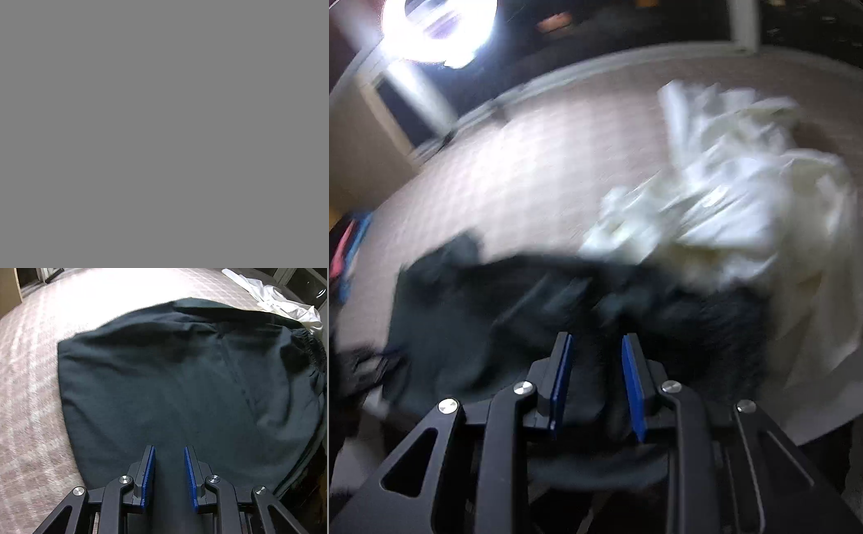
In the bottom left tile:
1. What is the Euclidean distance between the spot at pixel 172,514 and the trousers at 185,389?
11.9 cm.
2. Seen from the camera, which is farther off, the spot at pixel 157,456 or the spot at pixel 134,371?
The spot at pixel 134,371.
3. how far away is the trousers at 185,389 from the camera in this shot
15.7 cm.
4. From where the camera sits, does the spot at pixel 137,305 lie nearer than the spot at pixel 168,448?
No.
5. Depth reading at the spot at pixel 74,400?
13.5 cm.
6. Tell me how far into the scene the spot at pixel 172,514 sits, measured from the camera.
10.0 cm.
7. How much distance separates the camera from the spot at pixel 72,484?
14.0 cm.
